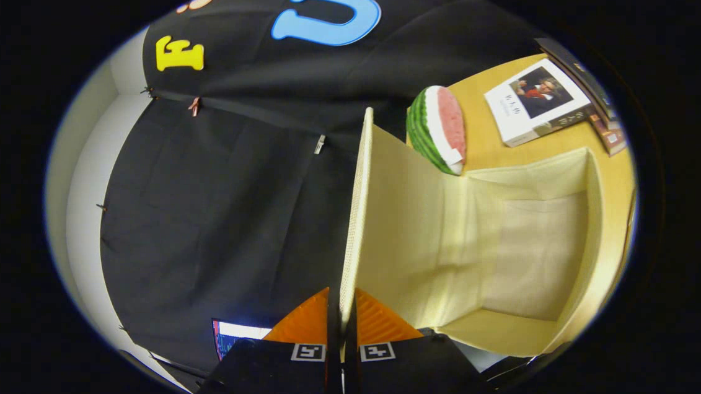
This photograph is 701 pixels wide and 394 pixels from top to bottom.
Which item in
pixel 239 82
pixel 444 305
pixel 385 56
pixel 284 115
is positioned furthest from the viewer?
pixel 284 115

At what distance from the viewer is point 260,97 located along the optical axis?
29.41 inches

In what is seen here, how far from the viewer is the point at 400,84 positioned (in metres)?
0.634

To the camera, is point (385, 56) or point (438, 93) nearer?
point (438, 93)

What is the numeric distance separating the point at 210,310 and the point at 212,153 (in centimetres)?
79.3

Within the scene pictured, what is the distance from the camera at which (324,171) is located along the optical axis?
93.4cm

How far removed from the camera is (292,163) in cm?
87.4

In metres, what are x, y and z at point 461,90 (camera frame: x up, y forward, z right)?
(0.406, 0.504, 0.364)

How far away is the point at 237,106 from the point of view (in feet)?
2.478

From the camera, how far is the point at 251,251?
28.87 inches

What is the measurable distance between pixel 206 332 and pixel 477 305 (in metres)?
1.046

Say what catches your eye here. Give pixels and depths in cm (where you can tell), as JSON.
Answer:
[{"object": "wooden table", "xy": [487, 88]}, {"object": "lit screen", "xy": [238, 334]}, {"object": "white book", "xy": [540, 103]}, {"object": "watermelon-slice toy", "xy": [438, 130], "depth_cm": 41.2}, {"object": "cream storage box", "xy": [531, 254]}]

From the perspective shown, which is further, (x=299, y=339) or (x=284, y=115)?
(x=284, y=115)

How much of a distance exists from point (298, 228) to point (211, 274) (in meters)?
0.456

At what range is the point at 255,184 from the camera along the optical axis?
789mm

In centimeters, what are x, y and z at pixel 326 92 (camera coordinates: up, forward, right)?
(49.1, 72.6, -9.4)

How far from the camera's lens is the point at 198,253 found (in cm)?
63.2

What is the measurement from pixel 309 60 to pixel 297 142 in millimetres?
445
